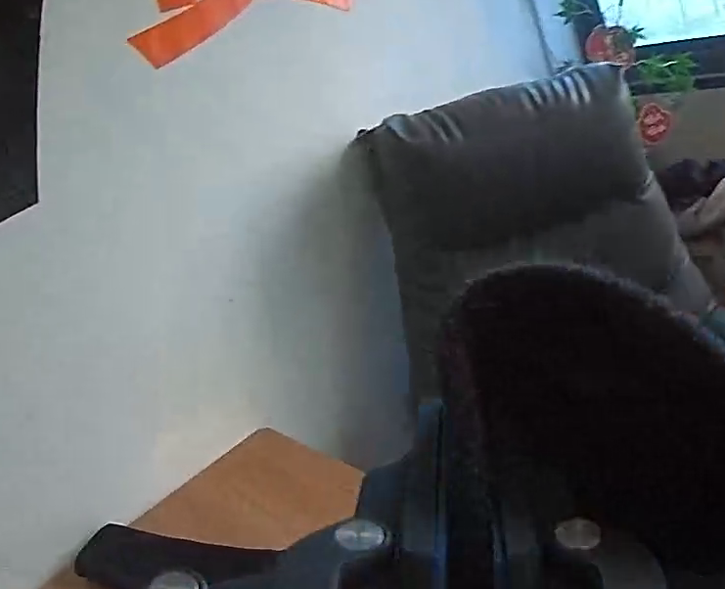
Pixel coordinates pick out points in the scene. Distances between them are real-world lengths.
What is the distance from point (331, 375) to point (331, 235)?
0.901 ft

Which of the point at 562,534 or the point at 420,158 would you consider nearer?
the point at 562,534

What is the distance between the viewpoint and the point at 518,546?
8.2 centimetres

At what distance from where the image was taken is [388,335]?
1.279 metres

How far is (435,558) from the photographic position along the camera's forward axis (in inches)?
3.25

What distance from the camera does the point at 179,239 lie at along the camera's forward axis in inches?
38.47

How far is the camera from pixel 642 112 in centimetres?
138.4

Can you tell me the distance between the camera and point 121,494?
927mm

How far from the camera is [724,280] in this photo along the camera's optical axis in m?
1.103

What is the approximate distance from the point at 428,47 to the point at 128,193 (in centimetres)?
75.9

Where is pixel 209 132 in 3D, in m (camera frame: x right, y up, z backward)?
(-0.270, 0.273, -0.994)

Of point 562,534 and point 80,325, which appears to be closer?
point 562,534

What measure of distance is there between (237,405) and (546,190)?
67.6 centimetres

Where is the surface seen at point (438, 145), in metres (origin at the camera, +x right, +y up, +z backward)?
(0.128, 0.255, -1.005)

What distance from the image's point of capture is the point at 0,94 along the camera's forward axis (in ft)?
2.494

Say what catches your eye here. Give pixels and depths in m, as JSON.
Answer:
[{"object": "grey leather armchair", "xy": [529, 199], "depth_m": 1.030}]

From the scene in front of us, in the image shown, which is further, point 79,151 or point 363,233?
point 363,233

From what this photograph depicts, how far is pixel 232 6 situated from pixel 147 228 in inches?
16.73
